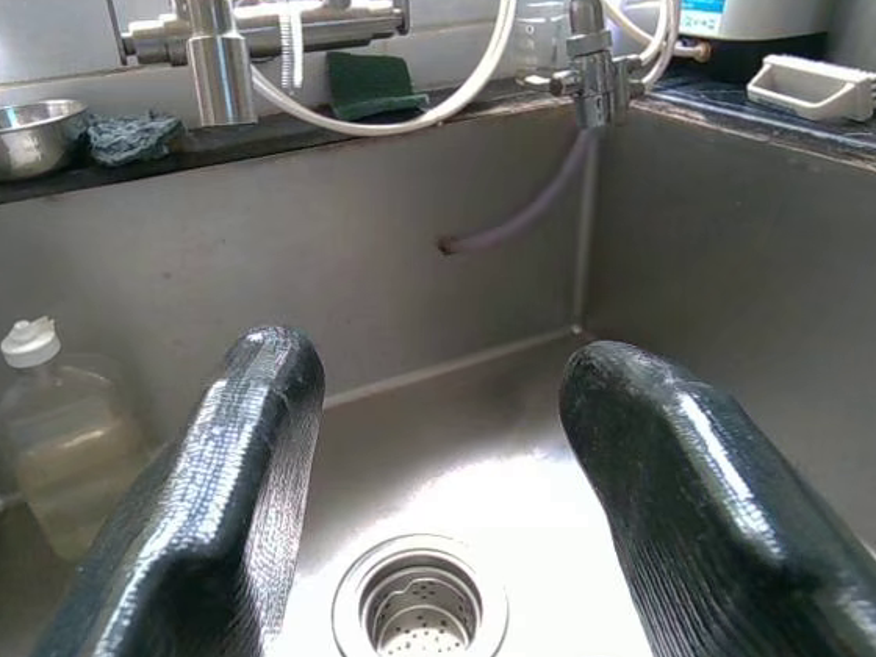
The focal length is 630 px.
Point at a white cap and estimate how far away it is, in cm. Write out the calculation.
Pixel: (30, 343)
Endpoints: (23, 321), (36, 365)
Span in the image = sqrt((36 - 23)^2 + (365 - 321)^2) = 46 px
Actual span: about 2.6 cm
Depth = focal length * actual span / span in the image = 630 * 2.6 / 46 = 35.6 cm
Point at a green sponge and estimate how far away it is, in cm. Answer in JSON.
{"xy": [371, 85], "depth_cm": 46.8}
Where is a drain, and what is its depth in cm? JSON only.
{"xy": [420, 620], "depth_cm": 40.3}
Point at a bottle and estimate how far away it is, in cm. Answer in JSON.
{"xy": [64, 427], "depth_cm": 38.2}
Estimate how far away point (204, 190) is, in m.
0.420
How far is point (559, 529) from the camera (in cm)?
44.1
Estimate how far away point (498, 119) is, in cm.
47.7
